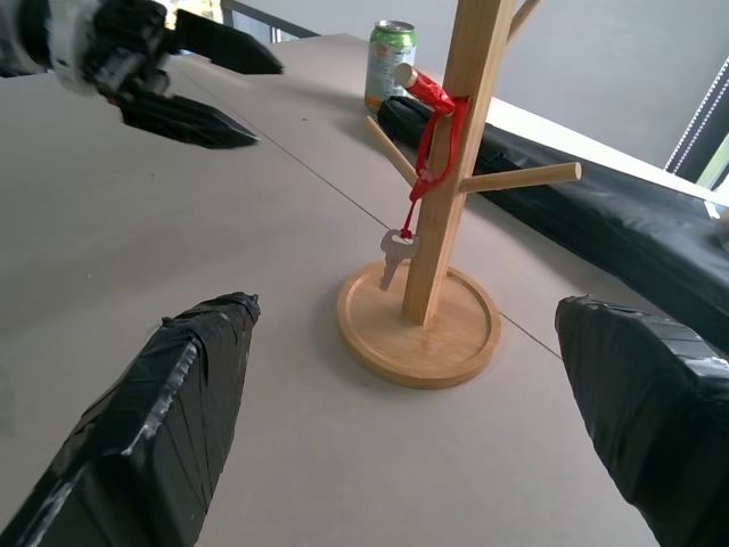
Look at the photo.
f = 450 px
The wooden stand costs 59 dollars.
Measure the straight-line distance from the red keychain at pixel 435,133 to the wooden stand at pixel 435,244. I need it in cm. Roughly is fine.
About 7 cm

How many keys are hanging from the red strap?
There is one key hanging from the red strap.

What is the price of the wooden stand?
The wooden stand costs 59 dollars.

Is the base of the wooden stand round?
Yes, the base of the wooden stand is round.

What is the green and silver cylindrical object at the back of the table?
A drink can

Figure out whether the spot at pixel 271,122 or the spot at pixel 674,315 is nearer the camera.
The spot at pixel 674,315

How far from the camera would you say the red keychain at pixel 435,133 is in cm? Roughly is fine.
About 23 cm

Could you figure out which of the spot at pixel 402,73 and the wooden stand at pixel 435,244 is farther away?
The wooden stand at pixel 435,244

